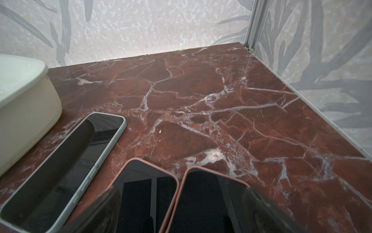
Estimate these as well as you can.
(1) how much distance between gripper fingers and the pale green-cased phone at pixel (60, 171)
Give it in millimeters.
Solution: ~172 mm
